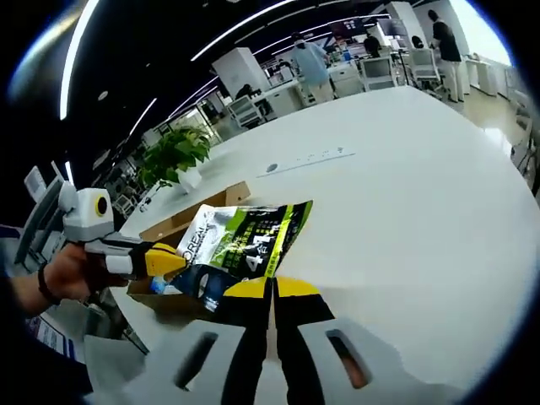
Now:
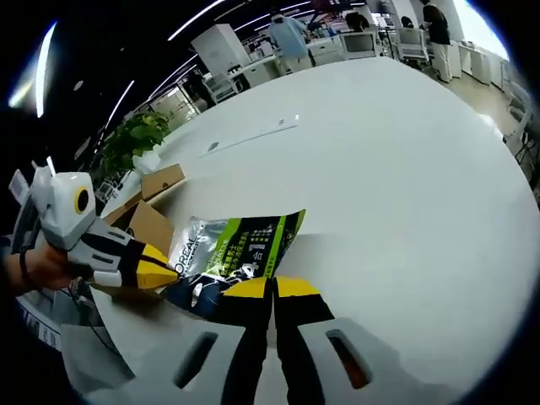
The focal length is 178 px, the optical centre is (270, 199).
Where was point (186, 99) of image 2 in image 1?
[205, 122]
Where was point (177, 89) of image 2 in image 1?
[196, 110]
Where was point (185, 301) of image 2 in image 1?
moved
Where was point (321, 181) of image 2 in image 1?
[390, 198]
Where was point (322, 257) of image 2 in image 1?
[404, 248]
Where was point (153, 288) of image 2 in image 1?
moved
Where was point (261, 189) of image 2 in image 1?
[343, 205]
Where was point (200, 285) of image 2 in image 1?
moved
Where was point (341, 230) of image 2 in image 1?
[412, 230]
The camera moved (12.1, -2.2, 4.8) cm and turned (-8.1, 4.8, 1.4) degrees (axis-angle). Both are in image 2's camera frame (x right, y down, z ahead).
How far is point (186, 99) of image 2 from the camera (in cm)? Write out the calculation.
Match in image 1: (205, 122)
Lens distortion: too large to triangulate
Estimated depth ≈ 471.7 cm
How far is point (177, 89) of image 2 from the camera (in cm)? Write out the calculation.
Match in image 1: (196, 110)
Lens distortion: too large to triangulate
Estimated depth ≈ 451.7 cm
